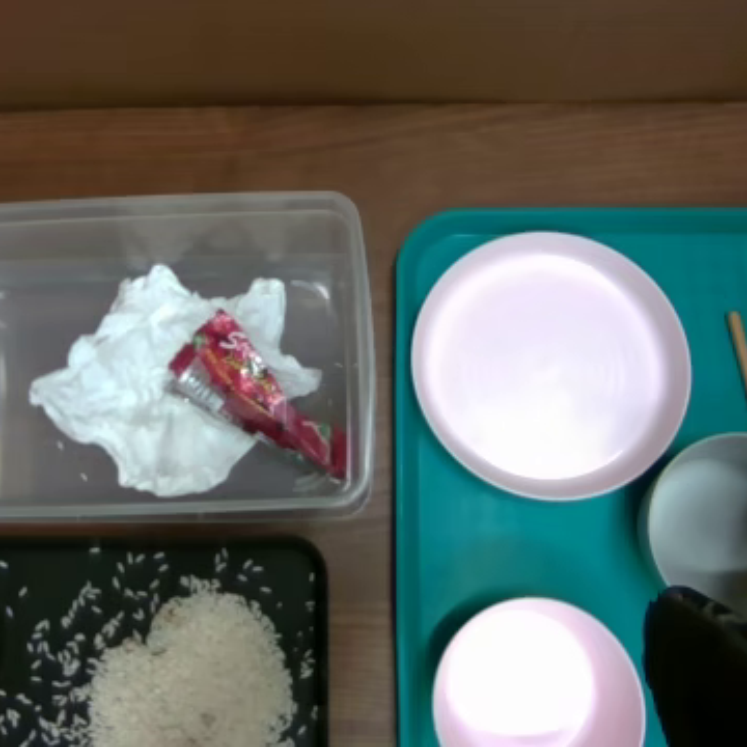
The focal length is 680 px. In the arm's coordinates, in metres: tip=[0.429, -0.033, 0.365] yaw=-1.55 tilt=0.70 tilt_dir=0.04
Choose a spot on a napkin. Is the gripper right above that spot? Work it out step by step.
Napkin: at (140, 384)
Spot straight below the gripper: (334, 557)
Error right in the image ≈ -0.133 m
Error up in the image ≈ 0.112 m
Image right, in the arm's axes = (cos(yaw), sin(yaw)) = (cos(-1.55), sin(-1.55)) = (0.021, -1.000)
Image up, in the arm's axes = (-sin(yaw), cos(yaw)) = (1.000, 0.021)
Move = error right · image right + error up · image up = -0.133 · (0.021, -1.000) + 0.112 · (1.000, 0.021) = (0.109, 0.135) m
New position = tip + move = (0.429, -0.033) + (0.109, 0.135) = (0.538, 0.102) m
Length of the move = √(0.109² + 0.135²) = 0.174 m
Lined up (within 0.02 m)? 0.174 ≥ 0.02, so no
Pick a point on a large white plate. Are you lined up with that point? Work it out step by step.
Large white plate: at (550, 364)
Spot straight below the gripper: (334, 557)
Error right in the image ≈ 0.151 m
Error up in the image ≈ 0.133 m
Image right, in the arm's axes = (cos(yaw), sin(yaw)) = (cos(-1.55), sin(-1.55)) = (0.021, -1.000)
Image up, in the arm's axes = (-sin(yaw), cos(yaw)) = (1.000, 0.021)
Move = error right · image right + error up · image up = 0.151 · (0.021, -1.000) + 0.133 · (1.000, 0.021) = (0.136, -0.148) m
New position = tip + move = (0.429, -0.033) + (0.136, -0.148) = (0.565, -0.181) m
Length of the move = √(0.136² + (-0.148)²) = 0.201 m
Lined up (within 0.02 m)? 0.201 ≥ 0.02, so no
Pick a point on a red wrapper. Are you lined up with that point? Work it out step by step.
Red wrapper: at (254, 391)
Spot straight below the gripper: (334, 557)
Error right in the image ≈ -0.052 m
Error up in the image ≈ 0.102 m
Image right, in the arm's axes = (cos(yaw), sin(yaw)) = (cos(-1.55), sin(-1.55)) = (0.021, -1.000)
Image up, in the arm's axes = (-sin(yaw), cos(yaw)) = (1.000, 0.021)
Move = error right · image right + error up · image up = -0.052 · (0.021, -1.000) + 0.102 · (1.000, 0.021) = (0.101, 0.054) m
New position = tip + move = (0.429, -0.033) + (0.101, 0.054) = (0.530, 0.021) m
Length of the move = √(0.101² + 0.054²) = 0.115 m
Lined up (within 0.02 m)? 0.115 ≥ 0.02, so no
